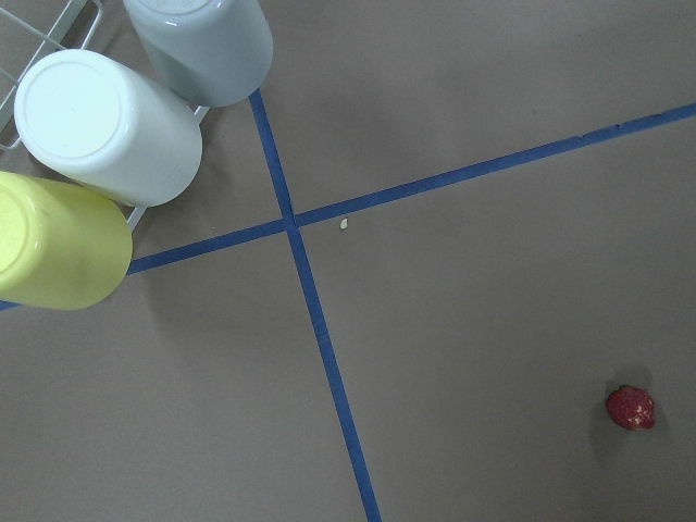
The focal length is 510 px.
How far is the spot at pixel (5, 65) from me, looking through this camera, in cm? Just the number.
38.9
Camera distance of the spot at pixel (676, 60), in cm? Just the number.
39.8
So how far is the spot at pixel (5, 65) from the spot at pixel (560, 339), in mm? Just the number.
476
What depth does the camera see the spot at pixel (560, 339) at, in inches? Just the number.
15.2
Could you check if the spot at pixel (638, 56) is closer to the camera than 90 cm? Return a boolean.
True
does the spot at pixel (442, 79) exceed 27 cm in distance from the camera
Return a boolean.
True
